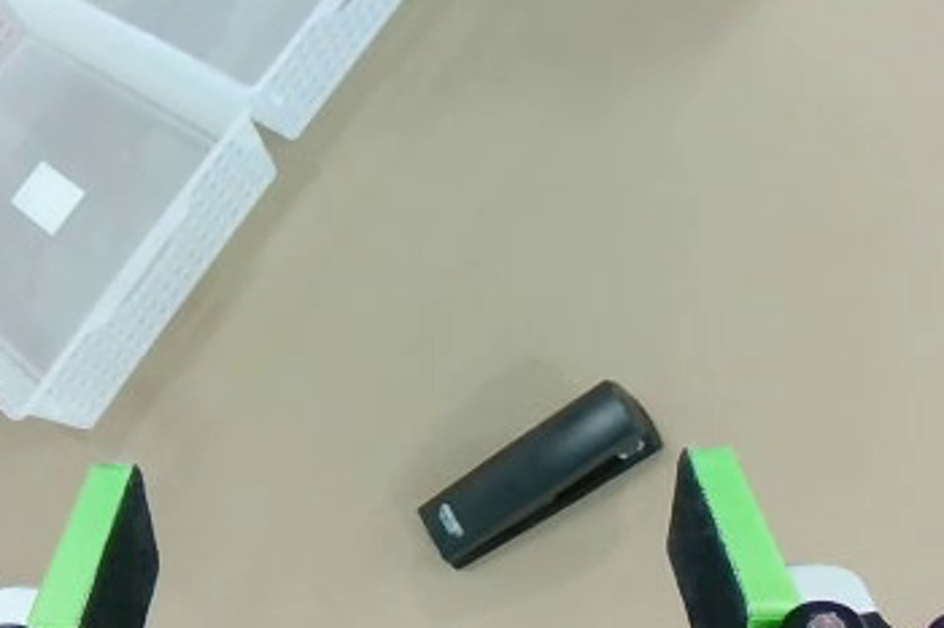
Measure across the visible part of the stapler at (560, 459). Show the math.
True span ~ 11.5 cm
Endpoints: (432, 538), (644, 408)
Apparent span = sqrt((644 - 432)**2 + (538 - 408)**2) = 249 px
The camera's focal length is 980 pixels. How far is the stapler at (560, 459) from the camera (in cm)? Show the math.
Distance = focal length * true span / apparent span = 980 * 11.5 / 249 = 45.3 cm
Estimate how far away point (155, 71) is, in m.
0.590
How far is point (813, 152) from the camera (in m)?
0.509
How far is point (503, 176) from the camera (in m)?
0.551
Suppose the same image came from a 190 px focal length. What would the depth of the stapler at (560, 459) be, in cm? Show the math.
Distance = focal length * true span / apparent span = 190 * 11.5 / 249 = 8.8 cm
